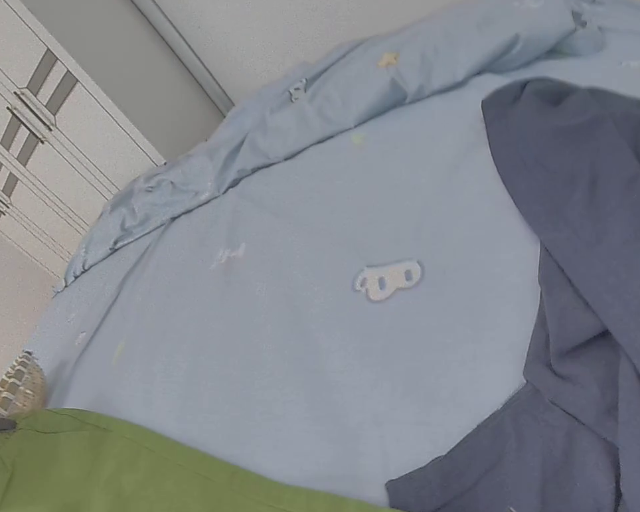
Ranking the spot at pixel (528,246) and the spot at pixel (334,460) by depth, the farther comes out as the spot at pixel (528,246).
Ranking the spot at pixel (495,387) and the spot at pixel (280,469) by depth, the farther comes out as the spot at pixel (280,469).
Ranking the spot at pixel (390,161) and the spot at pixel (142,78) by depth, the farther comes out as the spot at pixel (142,78).
